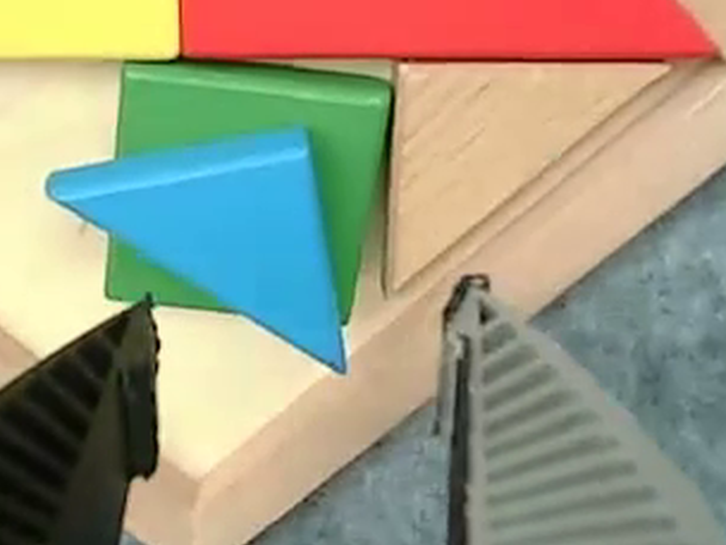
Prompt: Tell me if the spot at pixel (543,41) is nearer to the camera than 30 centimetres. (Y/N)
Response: Y.

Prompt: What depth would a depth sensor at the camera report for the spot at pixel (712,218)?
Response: 16.4 centimetres.

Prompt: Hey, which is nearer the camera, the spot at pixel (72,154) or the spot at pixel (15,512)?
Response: The spot at pixel (15,512).

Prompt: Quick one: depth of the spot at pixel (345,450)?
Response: 16.8 centimetres.

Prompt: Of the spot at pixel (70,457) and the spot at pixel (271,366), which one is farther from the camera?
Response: The spot at pixel (271,366).

